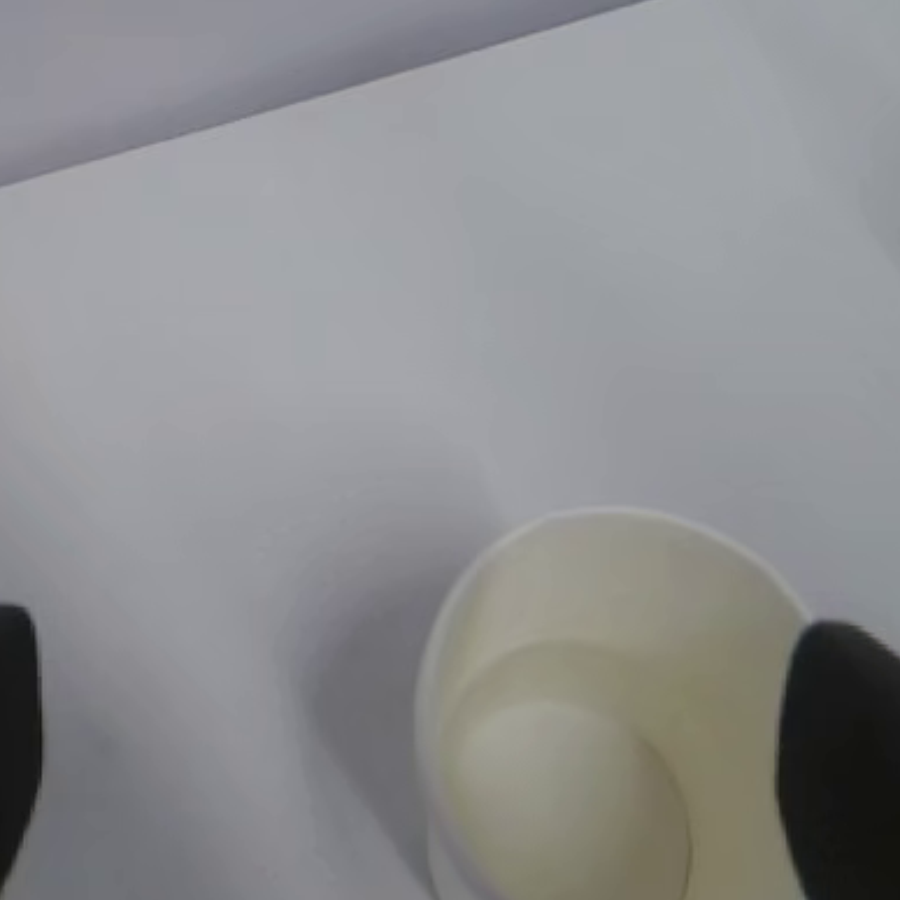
**Question:** How far must the end effector move forward until its tips are level with the cup near <617, 777> in centimetres? Tell me briefly.
**Answer:** 11.3cm from the fingertips.

**Question:** Would you need to slide right to line up with the cup near <617, 777>?
**Answer:** yes

**Question:** In the gripper's frame, what's the up/down move from the current aim to the cup near <617, 777> in centimetres? Tell me briefly.
**Answer:** Target offset 11.2cm down.

